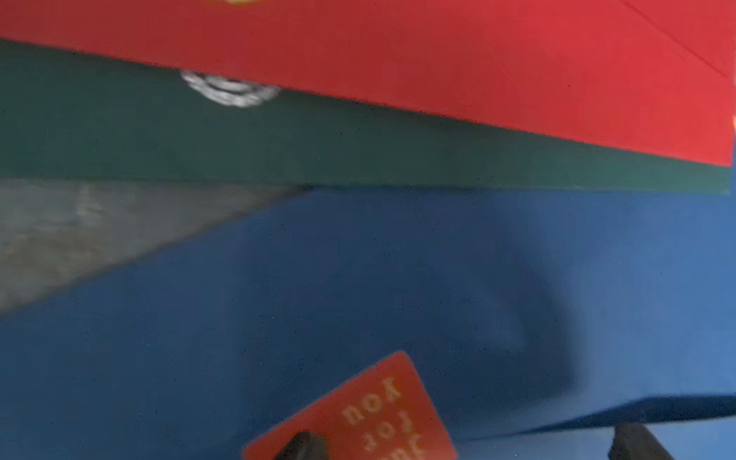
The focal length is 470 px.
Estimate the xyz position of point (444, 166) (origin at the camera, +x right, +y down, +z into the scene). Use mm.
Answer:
(16, -13, 97)

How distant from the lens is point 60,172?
0.10m

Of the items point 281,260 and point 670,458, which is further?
point 281,260

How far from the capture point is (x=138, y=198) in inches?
3.91

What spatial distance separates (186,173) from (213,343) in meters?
0.03

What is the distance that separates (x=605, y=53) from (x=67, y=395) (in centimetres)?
12.2

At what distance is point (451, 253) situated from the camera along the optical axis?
10.0 cm

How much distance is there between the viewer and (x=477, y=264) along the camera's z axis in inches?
3.98

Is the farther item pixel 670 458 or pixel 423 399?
pixel 423 399

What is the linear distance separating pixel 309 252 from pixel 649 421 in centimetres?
9.1

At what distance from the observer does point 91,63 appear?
93 mm

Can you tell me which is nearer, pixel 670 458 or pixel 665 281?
pixel 670 458

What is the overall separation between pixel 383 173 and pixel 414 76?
19 mm

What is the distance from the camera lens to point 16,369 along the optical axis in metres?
0.10

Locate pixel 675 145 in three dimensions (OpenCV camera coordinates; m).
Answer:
(0.071, -0.018, 0.096)

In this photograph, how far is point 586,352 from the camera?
105 millimetres

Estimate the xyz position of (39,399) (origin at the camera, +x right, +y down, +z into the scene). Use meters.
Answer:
(-0.056, 0.027, 0.100)

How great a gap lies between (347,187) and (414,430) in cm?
5.1

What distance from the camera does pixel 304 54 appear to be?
0.296ft

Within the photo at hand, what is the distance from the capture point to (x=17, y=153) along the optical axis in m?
0.10

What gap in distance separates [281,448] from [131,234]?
0.159 ft
